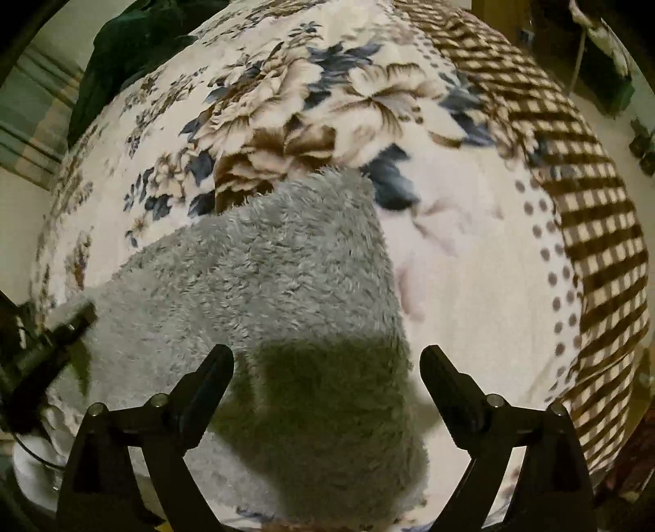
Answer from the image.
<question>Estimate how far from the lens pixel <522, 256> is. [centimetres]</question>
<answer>15.5 centimetres.</answer>
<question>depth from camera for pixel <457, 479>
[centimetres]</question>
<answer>13.7 centimetres.</answer>
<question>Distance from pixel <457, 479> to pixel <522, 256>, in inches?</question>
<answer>7.3 inches.</answer>
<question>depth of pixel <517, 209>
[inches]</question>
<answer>6.3 inches.</answer>
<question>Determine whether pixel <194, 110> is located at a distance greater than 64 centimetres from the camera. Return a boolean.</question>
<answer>False</answer>
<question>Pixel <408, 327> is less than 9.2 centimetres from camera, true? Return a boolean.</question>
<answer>False</answer>
